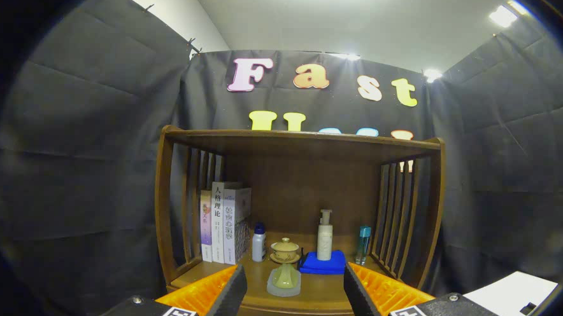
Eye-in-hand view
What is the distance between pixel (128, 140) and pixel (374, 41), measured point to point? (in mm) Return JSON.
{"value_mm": 3043}
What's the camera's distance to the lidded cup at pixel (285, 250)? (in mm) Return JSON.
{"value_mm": 512}
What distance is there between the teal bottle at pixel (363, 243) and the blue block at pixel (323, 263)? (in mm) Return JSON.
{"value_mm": 136}
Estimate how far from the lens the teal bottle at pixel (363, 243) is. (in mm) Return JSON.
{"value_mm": 519}
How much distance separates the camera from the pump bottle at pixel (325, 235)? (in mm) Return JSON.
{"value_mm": 544}
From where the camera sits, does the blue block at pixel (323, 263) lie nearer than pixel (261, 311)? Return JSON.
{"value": false}
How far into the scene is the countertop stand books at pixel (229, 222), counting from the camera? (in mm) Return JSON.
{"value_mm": 502}
